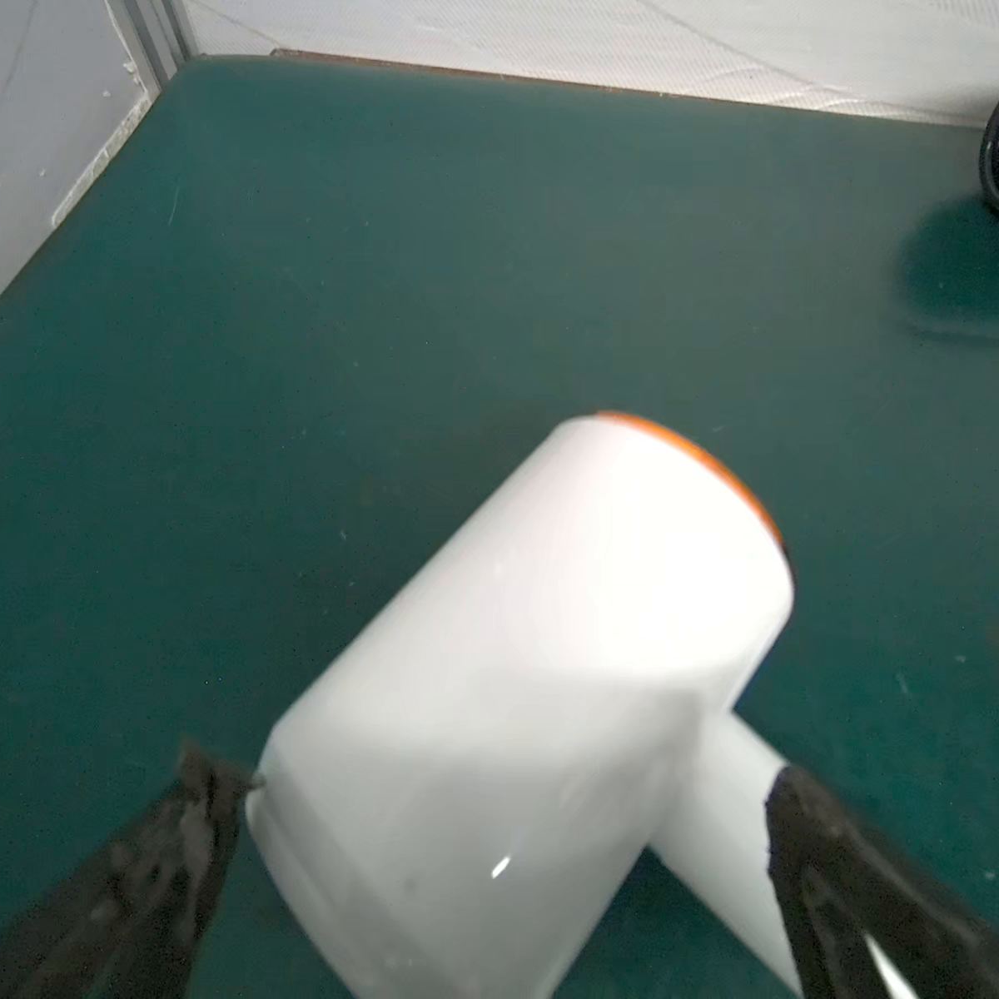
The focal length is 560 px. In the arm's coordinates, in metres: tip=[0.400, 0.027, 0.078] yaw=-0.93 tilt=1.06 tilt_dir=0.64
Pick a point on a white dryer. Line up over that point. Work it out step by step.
White dryer: pixel (528, 650)
Where the gripper would land: (497, 799)
Offset right in the image ≈ 0.005 m
Offset up in the image ≈ 0.022 m
Image right, in the arm's axes = (cos(yaw), sin(yaw)) = (cos(-0.93), sin(-0.93)) = (0.598, -0.802)
Image up, in the arm's axes = (-sin(yaw), cos(yaw)) = (0.802, 0.598)
Move = offset right × image right + offset up × image up = 0.005 × (0.598, -0.802) + 0.022 × (0.802, 0.598) = (0.021, 0.009) m
Goal = tip + move = (0.400, 0.027) + (0.021, 0.009) = (0.421, 0.036) m
Distance to move = √(0.021² + 0.009²) = 0.023 m
Already lined up (within 0.02 m)? 0.023 ≥ 0.02, so no
